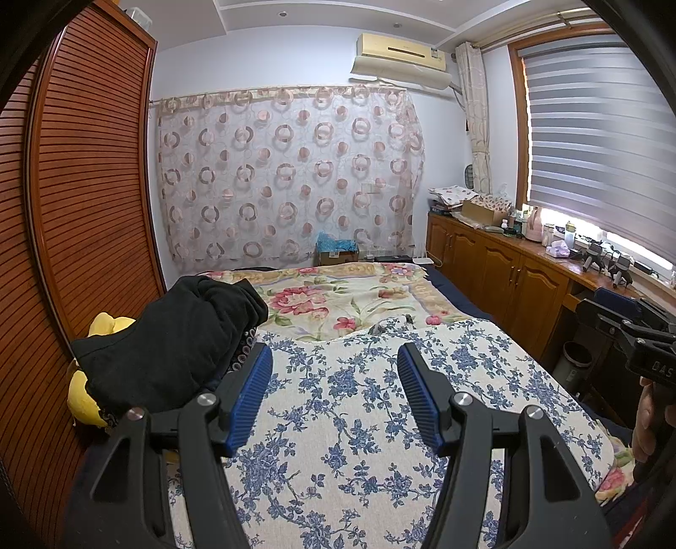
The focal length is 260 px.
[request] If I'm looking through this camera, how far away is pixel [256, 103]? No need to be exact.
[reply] Approx. 1.6 m
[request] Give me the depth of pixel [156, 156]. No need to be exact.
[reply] Approx. 1.6 m
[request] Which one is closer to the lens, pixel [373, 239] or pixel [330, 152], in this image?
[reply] Pixel [330, 152]
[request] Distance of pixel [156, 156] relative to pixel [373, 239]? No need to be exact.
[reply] Approx. 2.0 m
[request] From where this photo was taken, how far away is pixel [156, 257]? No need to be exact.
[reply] Approx. 1.1 m
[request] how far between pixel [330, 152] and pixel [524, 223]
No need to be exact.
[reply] Approx. 1.6 m
